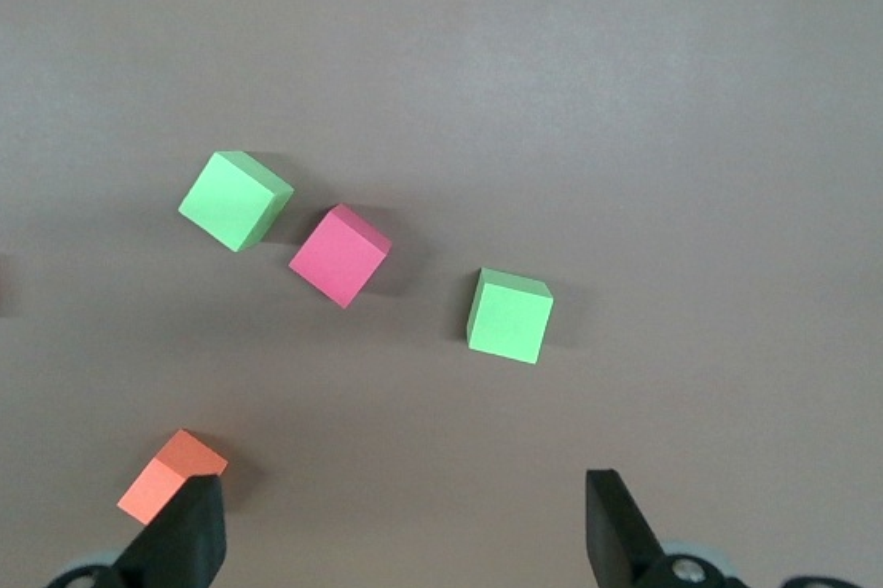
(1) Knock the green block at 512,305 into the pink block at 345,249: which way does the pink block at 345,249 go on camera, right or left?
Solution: Left.
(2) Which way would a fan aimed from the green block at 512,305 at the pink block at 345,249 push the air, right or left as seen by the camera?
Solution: Left.
